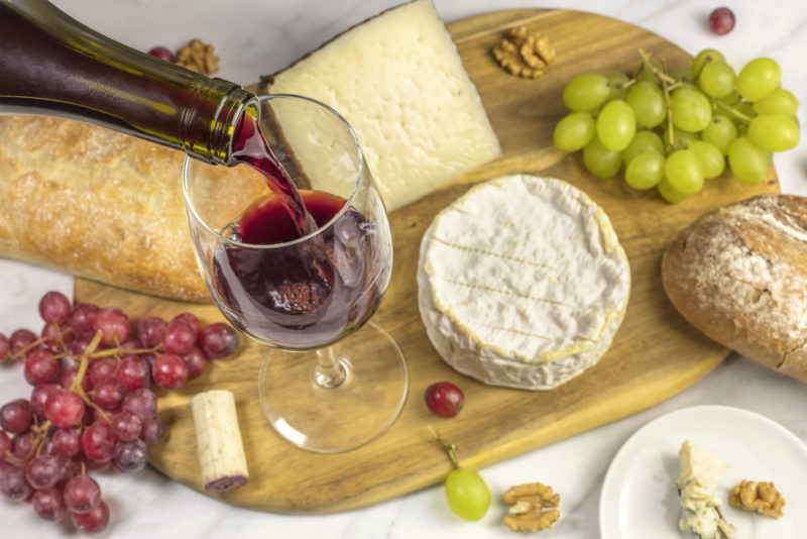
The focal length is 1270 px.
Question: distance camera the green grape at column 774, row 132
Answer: 25.7 inches.

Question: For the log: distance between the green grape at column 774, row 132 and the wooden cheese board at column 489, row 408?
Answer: About 8.1 inches.

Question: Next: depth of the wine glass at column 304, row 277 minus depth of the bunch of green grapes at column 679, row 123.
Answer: -6.1 inches, approximately.

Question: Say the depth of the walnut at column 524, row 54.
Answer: Its depth is about 28.1 inches.

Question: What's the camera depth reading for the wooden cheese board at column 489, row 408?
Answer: Roughly 24.9 inches from the viewpoint.

